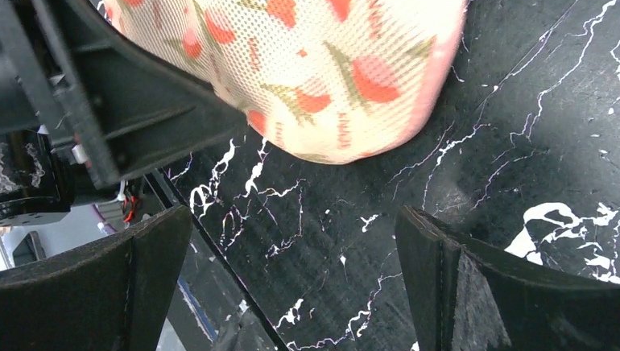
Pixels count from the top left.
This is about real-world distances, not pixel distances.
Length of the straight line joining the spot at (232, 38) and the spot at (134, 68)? roughly 0.075 metres
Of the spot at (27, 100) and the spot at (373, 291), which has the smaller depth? the spot at (27, 100)
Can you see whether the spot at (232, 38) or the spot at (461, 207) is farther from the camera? the spot at (232, 38)
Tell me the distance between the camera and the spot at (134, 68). roughly 0.169 metres
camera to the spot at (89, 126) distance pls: roughly 0.156 metres
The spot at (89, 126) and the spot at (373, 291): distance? roughly 0.186 metres
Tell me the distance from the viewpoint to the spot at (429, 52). roughly 0.160 metres
